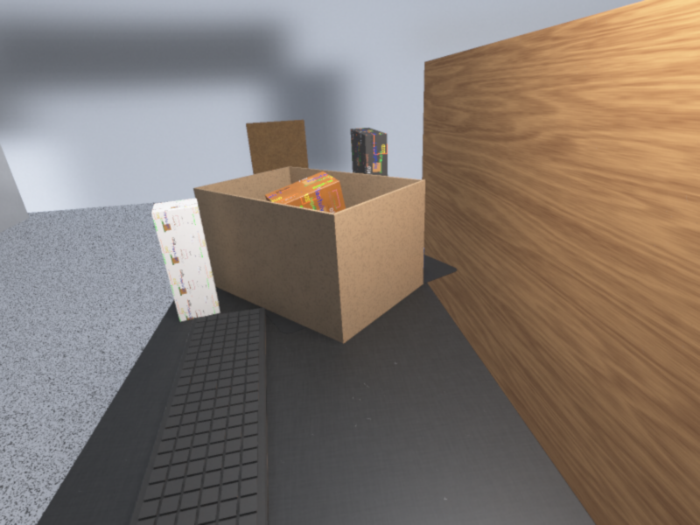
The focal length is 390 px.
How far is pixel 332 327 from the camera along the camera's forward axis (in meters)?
0.647

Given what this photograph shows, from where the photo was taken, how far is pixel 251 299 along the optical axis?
785 millimetres

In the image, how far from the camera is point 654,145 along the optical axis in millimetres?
496

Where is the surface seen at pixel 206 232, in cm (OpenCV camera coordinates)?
(-29.7, -6.3, 80.7)

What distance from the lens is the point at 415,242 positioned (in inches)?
29.83

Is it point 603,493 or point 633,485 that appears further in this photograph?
point 603,493

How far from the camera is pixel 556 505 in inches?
14.91

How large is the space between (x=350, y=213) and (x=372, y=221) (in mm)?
61

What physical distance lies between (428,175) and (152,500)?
1264mm

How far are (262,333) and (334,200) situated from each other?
27.6 centimetres

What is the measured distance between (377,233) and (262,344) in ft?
0.859

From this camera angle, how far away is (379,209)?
0.639 m

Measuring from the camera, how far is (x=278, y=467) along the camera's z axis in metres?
0.434

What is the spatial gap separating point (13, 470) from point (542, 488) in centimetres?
184.3

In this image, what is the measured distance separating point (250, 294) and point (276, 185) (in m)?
0.296

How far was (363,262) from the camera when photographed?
0.637 metres

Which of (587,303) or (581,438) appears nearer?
(587,303)

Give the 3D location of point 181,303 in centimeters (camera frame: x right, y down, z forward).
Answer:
(-31.3, 7.6, 72.3)

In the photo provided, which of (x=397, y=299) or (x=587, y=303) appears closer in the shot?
(x=587, y=303)

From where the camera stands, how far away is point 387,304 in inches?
28.57

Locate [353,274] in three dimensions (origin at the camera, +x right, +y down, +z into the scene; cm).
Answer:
(0.6, 1.9, 62.3)
